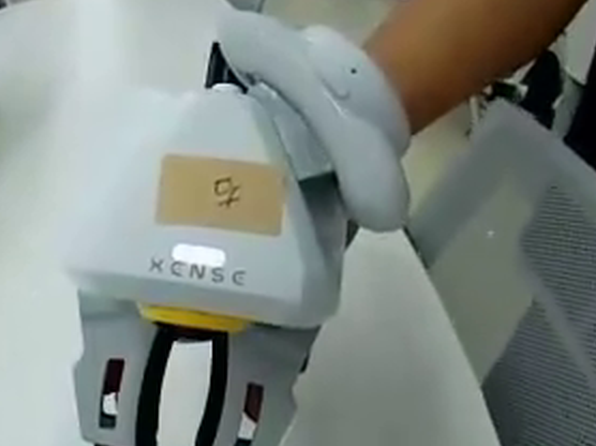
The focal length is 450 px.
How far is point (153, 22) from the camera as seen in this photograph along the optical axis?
922mm

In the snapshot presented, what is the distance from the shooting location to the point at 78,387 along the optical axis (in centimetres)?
14.1

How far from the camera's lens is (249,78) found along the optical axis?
0.11 m

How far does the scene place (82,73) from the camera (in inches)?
27.22

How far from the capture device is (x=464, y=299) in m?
0.42

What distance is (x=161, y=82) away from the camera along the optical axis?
2.146 ft

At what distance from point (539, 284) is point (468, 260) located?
79 millimetres

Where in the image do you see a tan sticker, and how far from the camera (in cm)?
(224, 194), 9.3 cm

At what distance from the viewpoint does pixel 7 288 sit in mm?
333

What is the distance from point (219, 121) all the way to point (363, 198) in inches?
1.40

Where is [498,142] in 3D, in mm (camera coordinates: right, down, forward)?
(182, -78, 376)

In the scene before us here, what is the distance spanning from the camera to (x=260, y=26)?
100mm

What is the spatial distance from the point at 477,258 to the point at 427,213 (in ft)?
0.21

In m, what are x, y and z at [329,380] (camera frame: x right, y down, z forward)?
(0.025, 0.109, 0.309)

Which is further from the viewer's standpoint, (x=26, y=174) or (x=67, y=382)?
(x=26, y=174)

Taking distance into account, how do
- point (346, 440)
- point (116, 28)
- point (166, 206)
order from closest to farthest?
point (166, 206), point (346, 440), point (116, 28)

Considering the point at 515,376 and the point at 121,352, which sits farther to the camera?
the point at 515,376

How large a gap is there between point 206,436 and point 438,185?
336 millimetres
